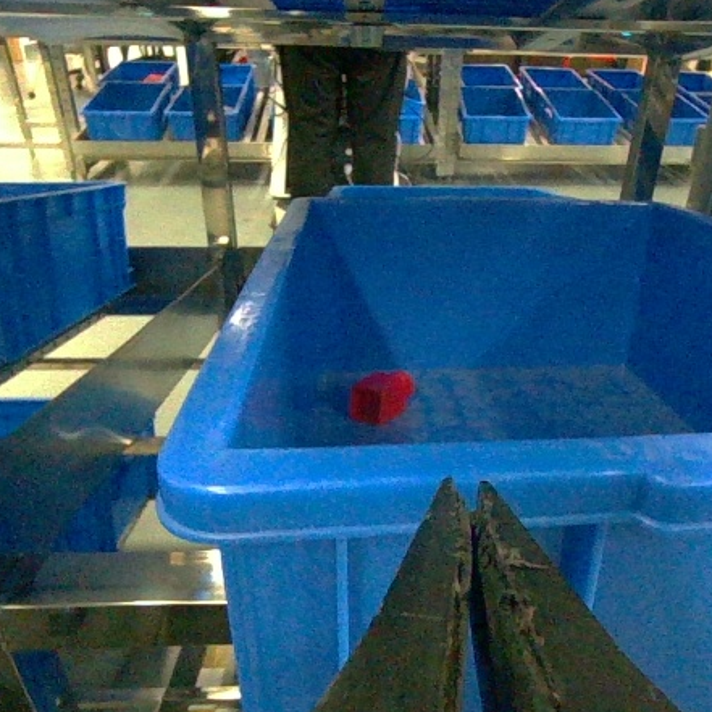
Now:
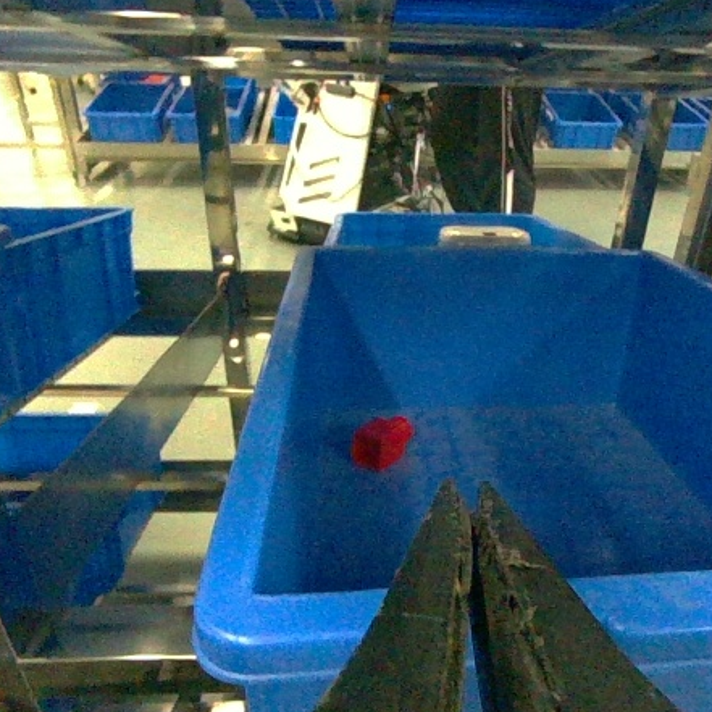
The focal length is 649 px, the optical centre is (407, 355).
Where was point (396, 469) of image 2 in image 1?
[397, 422]
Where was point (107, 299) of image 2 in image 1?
[98, 272]
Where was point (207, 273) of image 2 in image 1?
[202, 250]
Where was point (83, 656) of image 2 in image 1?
[60, 602]
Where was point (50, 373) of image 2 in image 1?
[38, 343]
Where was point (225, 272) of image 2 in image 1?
[220, 249]
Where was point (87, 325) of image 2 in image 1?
[78, 296]
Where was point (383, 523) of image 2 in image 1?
hidden
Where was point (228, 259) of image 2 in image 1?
[224, 239]
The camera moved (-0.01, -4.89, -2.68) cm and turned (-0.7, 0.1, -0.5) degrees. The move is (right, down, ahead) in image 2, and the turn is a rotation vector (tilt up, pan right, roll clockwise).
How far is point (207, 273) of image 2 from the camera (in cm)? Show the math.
Match in image 1: (202, 250)
Lens distortion: small
Corrected for the turn = (202, 250) rotated by (0.7, -0.1, 0.5) degrees = (201, 240)
Shift in y = 240 - 273 = -33 px
Pixels from centre = 240 - 355 = -115 px
Depth = (focal length * move down - pixels from centre * move ahead) / shift = (649 * (-4.89) - (-115) * (-2.68)) / (-33) = (-3173.61 - 308.2) / (-33) = -3481.81 / (-33) = 105.5 cm
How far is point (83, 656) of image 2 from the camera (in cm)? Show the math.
Match in image 1: (60, 602)
Lens distortion: small
Corrected for the turn = (60, 602) rotated by (0.7, -0.1, 0.5) degrees = (58, 590)
Shift in y = 590 - 656 = -66 px
Pixels from centre = 590 - 355 = 235 px
Depth = (focal length * move down - pixels from centre * move ahead) / shift = (649 * (-4.89) - 235 * (-2.68)) / (-66) = (-3173.61 - (-629.8)) / (-66) = -2543.81 / (-66) = 38.5 cm
